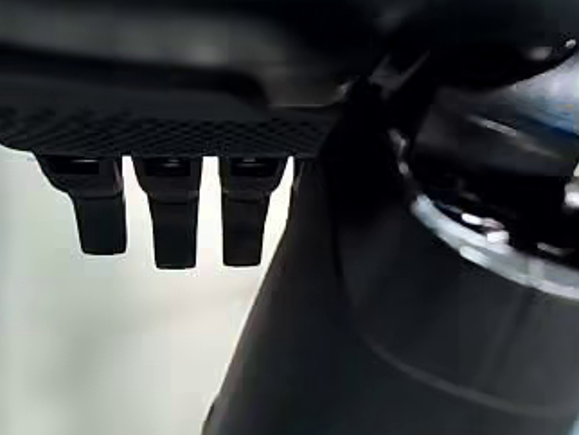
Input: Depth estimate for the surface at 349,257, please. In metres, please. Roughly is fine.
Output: About 0.08 m
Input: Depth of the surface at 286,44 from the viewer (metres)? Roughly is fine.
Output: About 0.06 m
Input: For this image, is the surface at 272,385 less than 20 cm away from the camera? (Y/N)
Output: Y
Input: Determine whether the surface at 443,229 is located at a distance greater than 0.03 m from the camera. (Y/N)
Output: Y
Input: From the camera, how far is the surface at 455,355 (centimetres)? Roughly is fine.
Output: About 7 cm
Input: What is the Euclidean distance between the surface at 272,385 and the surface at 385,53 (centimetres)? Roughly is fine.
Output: About 5 cm
